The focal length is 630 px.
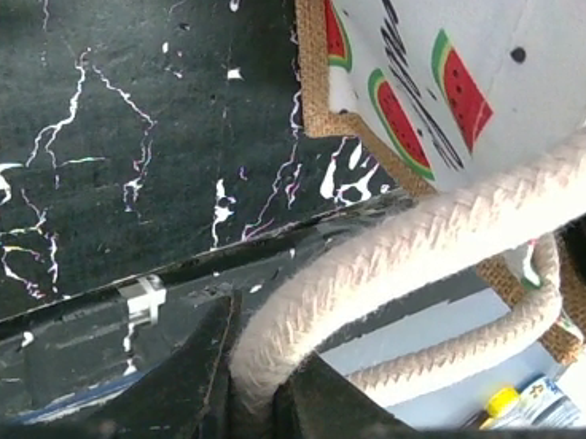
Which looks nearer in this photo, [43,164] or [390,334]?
[43,164]

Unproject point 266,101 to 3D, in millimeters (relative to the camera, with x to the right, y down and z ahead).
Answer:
(-11, -50, 267)

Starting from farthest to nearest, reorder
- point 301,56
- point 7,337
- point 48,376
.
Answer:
1. point 48,376
2. point 7,337
3. point 301,56

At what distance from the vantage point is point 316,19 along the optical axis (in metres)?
0.236

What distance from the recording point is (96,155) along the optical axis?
0.235m

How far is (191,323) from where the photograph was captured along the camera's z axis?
0.343 meters

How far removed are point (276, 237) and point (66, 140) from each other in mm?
143

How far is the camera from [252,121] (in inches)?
10.63

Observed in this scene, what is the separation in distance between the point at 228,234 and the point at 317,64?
10.0 cm

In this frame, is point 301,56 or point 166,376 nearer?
point 166,376

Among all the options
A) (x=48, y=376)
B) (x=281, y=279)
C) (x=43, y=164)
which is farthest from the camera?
(x=281, y=279)

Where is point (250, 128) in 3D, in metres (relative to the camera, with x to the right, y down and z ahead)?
(-0.019, -0.040, 0.272)

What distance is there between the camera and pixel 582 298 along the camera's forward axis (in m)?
0.193

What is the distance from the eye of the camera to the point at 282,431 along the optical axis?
0.072m

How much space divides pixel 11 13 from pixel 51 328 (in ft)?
0.502

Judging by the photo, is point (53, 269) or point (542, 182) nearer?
point (542, 182)

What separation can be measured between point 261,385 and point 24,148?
0.161 m

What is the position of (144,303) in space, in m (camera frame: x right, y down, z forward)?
(-0.075, 0.042, 0.310)

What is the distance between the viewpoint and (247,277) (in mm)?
347

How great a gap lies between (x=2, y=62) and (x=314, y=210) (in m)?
0.184

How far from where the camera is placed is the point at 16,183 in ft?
0.730

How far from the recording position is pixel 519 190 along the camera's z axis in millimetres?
84
